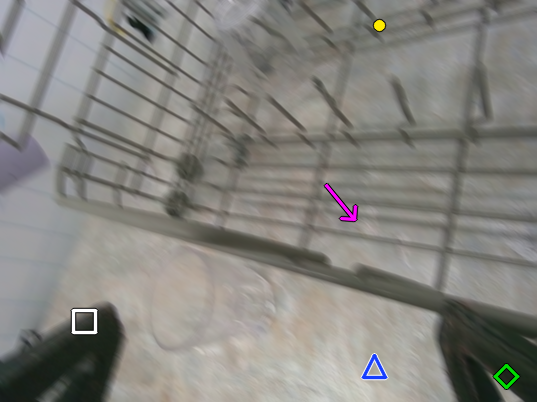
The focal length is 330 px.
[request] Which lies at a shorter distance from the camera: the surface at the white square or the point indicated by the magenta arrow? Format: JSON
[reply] {"answer": "surface at the white square"}
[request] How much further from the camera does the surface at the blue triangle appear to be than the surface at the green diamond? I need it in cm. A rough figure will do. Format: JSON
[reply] {"answer_cm": 18}
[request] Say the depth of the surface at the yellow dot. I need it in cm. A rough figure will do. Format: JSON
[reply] {"answer_cm": 34}
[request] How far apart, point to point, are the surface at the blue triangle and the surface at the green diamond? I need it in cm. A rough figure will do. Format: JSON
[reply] {"answer_cm": 20}
